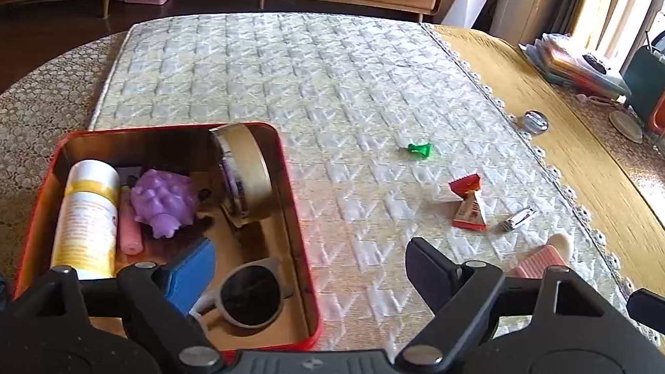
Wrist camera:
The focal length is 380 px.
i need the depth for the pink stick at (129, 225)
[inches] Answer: It's roughly 10.2 inches from the lens.
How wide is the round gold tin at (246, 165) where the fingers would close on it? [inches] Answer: Close to 1.2 inches.
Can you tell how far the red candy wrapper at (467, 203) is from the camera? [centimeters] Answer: About 32.8 centimeters from the camera.
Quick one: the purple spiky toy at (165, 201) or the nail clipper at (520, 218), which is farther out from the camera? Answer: The nail clipper is further away.
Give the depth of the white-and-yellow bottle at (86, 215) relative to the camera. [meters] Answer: Estimated at 0.227 meters.
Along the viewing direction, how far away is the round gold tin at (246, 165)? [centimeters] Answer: It's roughly 24.5 centimeters from the lens.
